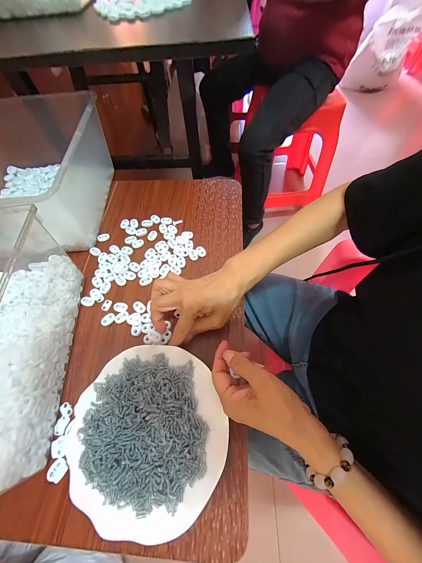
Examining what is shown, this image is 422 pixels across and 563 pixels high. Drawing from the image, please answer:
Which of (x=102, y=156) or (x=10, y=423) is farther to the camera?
(x=102, y=156)

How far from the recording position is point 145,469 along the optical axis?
0.245 metres

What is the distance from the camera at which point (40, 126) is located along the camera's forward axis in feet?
1.549

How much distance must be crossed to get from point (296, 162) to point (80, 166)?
43.93 inches

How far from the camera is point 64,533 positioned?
23.7 cm

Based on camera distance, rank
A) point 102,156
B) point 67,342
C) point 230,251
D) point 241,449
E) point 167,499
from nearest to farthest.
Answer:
point 167,499, point 241,449, point 67,342, point 230,251, point 102,156

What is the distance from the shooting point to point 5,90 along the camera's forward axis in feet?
1.512

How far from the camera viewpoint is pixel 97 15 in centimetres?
41.5

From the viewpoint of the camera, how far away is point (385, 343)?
0.355 metres

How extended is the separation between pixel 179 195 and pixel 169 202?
0.027 meters

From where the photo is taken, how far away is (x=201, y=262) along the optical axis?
0.392m

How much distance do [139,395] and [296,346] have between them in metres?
0.306

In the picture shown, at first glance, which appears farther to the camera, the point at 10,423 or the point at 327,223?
the point at 327,223

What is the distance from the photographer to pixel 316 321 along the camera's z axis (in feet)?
1.435

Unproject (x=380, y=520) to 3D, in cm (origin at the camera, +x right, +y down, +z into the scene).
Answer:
(14.5, 20.4, 18.6)

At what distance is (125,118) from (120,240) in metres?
1.525

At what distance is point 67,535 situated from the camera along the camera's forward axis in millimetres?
236

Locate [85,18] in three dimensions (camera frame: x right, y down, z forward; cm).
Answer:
(-24.6, -51.5, 42.6)

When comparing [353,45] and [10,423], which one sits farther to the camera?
[353,45]

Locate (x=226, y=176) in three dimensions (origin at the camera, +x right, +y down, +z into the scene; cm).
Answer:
(9.2, -62.1, 128.4)

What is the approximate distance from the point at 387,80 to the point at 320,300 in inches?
82.42

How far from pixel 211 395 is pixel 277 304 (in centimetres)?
26.8

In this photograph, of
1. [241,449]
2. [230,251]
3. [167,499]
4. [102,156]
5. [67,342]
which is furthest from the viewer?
[102,156]
